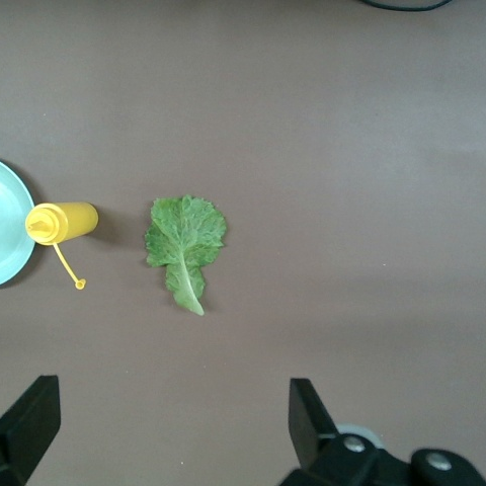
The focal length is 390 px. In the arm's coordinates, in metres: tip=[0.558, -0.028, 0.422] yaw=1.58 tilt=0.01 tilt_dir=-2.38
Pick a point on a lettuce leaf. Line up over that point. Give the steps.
Lettuce leaf: at (186, 230)
Where the gripper would land: (195, 255)
Offset right in the picture ≈ -0.012 m
Offset up in the picture ≈ 0.036 m
Picture right, in the arm's axes = (cos(yaw), sin(yaw)) = (cos(1.58), sin(1.58)) = (-0.009, 1.000)
Picture up, in the arm's axes = (-sin(yaw), cos(yaw)) = (-1.000, -0.009)
Move = offset right × picture right + offset up × picture up = -0.012 × (-0.009, 1.000) + 0.036 × (-1.000, -0.009) = (-0.036, -0.012) m
Target = tip + move = (0.558, -0.028) + (-0.036, -0.012) = (0.522, -0.040) m
Length of the move = √((-0.036)² + (-0.012)²) = 0.038 m
Lined up before the move (within 0.02 m)? 0.038 ≥ 0.02, so no
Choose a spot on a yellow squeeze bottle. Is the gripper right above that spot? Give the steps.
Yellow squeeze bottle: at (54, 223)
Where the gripper would land: (195, 255)
Offset right in the picture ≈ -0.151 m
Offset up in the picture ≈ 0.056 m
Picture right, in the arm's axes = (cos(yaw), sin(yaw)) = (cos(1.58), sin(1.58)) = (-0.009, 1.000)
Picture up, in the arm's axes = (-sin(yaw), cos(yaw)) = (-1.000, -0.009)
Move = offset right × picture right + offset up × picture up = -0.151 × (-0.009, 1.000) + 0.056 × (-1.000, -0.009) = (-0.055, -0.152) m
Target = tip + move = (0.558, -0.028) + (-0.055, -0.152) = (0.503, -0.180) m
Length of the move = √((-0.055)² + (-0.152)²) = 0.162 m
Lined up (within 0.02 m)? 0.162 ≥ 0.02, so no
